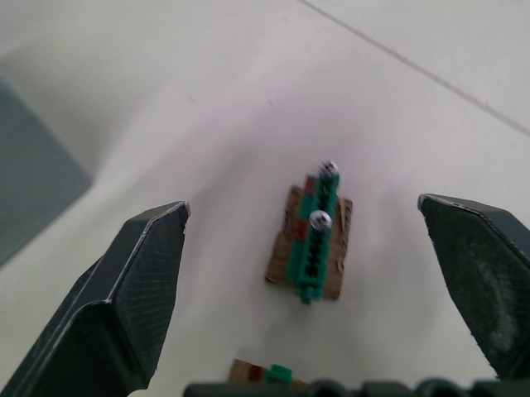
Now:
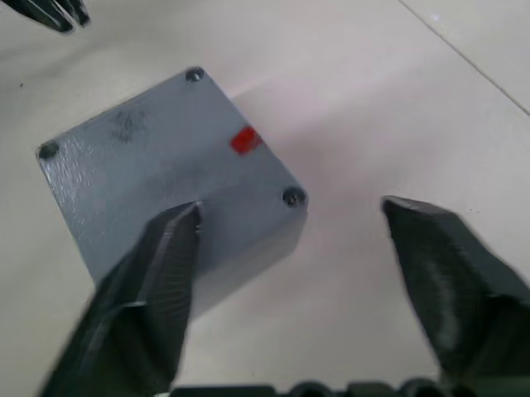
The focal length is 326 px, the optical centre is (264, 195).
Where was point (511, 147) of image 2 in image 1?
[308, 45]
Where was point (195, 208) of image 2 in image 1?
on the gripper
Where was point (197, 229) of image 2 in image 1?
on the gripper
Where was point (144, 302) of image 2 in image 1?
on the gripper
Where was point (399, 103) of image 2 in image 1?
[198, 26]
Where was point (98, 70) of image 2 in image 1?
out of view
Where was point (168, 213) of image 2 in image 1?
on the gripper
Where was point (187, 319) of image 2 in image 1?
on the gripper
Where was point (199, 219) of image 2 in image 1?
on the gripper
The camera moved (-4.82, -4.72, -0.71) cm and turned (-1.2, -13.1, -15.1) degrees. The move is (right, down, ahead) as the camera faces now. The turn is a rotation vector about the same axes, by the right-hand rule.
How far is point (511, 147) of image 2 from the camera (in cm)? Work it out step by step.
Same point in image 1: (308, 45)
Lens distortion: small
Corrected for the turn = (308, 45) rotated by (1.2, 13.1, 15.1) degrees = (431, 53)
Parallax in y = 53 - 147 = -94 px
Pixels from centre = 53 - 195 = -142 px
Depth = (focal length · move down - pixels from centre · move ahead) / parallax = (326 · (-4.72) - (-142) · (-0.71)) / (-94) = (-1538.72 - 100.82) / (-94) = -1639.54 / (-94) = 17.4 cm
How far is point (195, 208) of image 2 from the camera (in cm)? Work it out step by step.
Same point in image 1: it moves with the camera, so can't triangulate
Estimated depth ≈ 10.1 cm
